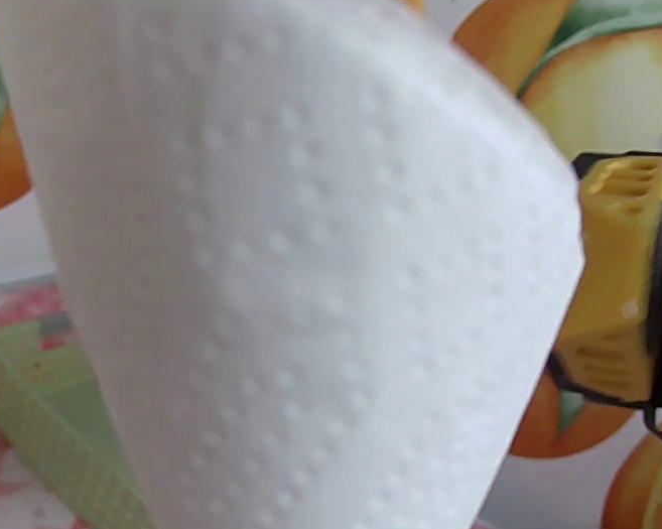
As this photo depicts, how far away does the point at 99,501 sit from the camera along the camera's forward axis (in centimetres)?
46.0

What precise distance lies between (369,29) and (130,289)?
2.2 centimetres

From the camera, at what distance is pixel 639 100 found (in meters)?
0.637

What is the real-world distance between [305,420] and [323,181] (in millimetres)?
16

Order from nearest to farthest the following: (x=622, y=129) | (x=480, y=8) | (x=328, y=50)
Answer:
1. (x=328, y=50)
2. (x=622, y=129)
3. (x=480, y=8)

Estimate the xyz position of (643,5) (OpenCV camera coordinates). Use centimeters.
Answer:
(33.1, -26.5, 61.7)

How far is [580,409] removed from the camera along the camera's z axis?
708 millimetres

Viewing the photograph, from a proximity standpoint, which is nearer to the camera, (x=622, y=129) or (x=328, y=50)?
(x=328, y=50)

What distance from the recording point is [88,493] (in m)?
0.464

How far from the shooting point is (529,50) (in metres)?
0.682

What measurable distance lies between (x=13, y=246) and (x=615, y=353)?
729 mm

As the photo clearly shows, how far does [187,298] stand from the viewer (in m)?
0.042

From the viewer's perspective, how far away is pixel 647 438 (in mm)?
679

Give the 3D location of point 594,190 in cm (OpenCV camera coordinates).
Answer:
(5.5, -1.5, 13.2)

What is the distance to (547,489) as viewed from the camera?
2.418ft

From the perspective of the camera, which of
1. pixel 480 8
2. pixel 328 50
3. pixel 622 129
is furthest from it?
pixel 480 8

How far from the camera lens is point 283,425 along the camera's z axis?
0.143 ft

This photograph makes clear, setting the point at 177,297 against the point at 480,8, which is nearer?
the point at 177,297

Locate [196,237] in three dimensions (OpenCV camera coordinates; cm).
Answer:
(-0.8, -0.2, 4.1)

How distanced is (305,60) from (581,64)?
704 mm

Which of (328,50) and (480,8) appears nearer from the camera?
(328,50)

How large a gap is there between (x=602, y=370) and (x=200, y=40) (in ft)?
0.396
